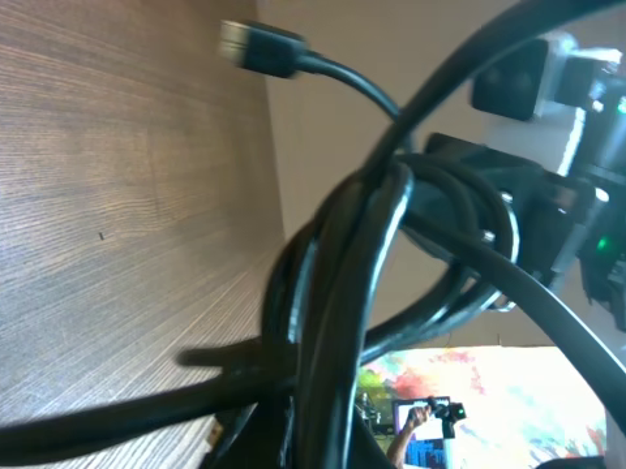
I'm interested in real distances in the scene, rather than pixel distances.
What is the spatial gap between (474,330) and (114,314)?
72.5 cm

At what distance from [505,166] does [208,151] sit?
0.42 metres

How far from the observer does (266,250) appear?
77.6 centimetres

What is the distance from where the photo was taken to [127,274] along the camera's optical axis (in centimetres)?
37.3

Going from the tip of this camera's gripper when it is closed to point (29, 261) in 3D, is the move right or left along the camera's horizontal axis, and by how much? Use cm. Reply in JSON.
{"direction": "left", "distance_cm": 18.4}

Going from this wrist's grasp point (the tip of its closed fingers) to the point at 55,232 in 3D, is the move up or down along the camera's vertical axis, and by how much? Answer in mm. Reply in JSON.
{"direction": "up", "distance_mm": 35}

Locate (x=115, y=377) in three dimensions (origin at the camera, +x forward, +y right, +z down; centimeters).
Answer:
(34.9, -16.4, 11.9)

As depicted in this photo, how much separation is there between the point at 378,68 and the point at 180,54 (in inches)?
16.99

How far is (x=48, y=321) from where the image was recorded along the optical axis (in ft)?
0.94

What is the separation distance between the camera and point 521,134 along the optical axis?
23.0 cm

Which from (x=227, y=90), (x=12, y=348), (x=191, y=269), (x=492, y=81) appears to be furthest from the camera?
(x=227, y=90)

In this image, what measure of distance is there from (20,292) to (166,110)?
0.845 feet

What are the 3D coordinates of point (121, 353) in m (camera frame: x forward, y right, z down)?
(0.361, -0.163, 0.102)

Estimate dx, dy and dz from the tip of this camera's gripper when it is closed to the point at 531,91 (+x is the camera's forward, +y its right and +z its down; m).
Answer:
(0.120, 0.113, -0.107)

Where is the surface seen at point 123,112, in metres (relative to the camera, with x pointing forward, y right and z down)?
(0.383, -0.172, -0.111)

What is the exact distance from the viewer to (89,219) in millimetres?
332

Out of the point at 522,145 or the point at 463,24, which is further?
the point at 463,24

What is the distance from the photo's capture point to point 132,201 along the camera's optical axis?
1.275 feet

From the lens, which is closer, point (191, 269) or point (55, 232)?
point (55, 232)

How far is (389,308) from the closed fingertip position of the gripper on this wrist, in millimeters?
840

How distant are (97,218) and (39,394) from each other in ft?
0.44

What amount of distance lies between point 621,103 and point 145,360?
0.42 metres

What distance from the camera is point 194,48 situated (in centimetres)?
53.4

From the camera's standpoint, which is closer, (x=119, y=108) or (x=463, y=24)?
(x=119, y=108)

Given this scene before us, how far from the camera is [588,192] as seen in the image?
0.687 ft

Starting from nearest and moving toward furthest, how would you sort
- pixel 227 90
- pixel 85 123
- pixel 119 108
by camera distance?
pixel 85 123 < pixel 119 108 < pixel 227 90

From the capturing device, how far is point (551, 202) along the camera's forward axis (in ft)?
0.71
